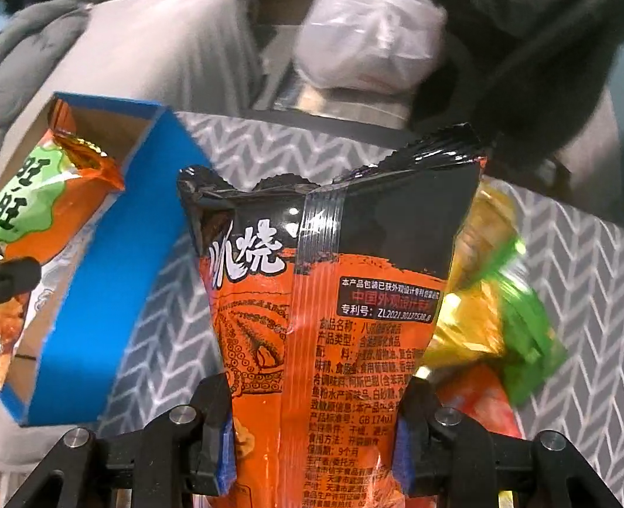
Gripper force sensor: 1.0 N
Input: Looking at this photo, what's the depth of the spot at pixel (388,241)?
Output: 3 inches.
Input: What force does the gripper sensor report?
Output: The gripper force sensor reports 1.0 N.
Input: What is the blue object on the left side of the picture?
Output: It is an open cardboard box with a blue outside.
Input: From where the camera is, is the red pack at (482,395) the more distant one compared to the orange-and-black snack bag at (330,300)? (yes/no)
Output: Yes.
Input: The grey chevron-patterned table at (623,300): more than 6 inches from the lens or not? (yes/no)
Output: Yes.
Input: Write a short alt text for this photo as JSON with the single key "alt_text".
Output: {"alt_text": "A gripper holding a snack packet above a patterned surface, with other packets nearby"}
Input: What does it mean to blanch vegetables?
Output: Boil them briefly, then cool them quickly.
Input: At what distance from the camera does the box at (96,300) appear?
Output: 10 inches.
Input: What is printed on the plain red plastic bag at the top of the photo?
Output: That plastic bag is white, not red.
